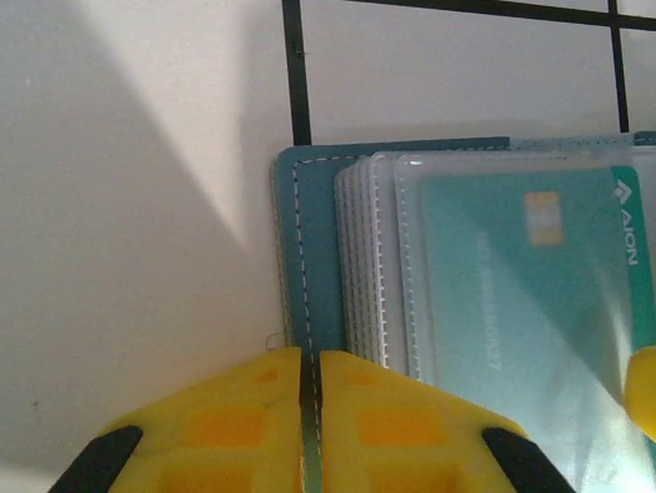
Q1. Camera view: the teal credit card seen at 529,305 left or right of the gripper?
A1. right

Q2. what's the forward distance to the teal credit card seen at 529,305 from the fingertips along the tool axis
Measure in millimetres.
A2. 12

